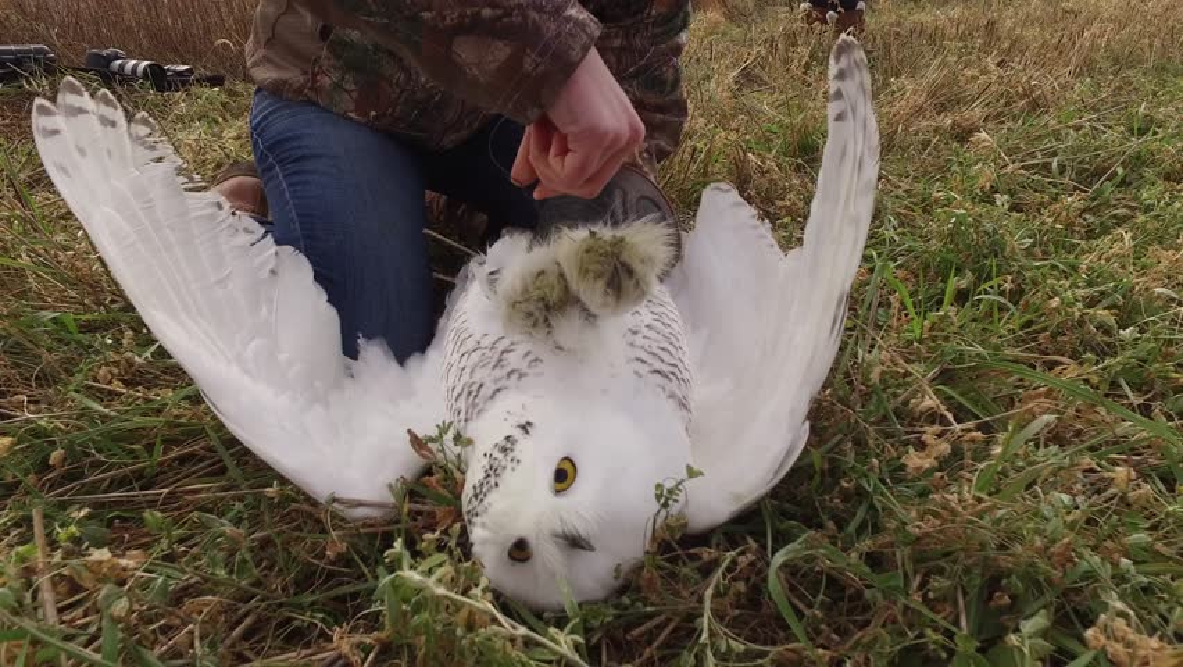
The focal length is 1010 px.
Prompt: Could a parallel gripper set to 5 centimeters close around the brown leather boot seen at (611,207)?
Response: No

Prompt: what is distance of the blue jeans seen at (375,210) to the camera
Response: ~91.1 centimeters

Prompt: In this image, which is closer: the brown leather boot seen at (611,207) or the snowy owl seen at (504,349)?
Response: The snowy owl

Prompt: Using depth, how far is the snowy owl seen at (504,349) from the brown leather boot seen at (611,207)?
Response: ~26.1 centimeters

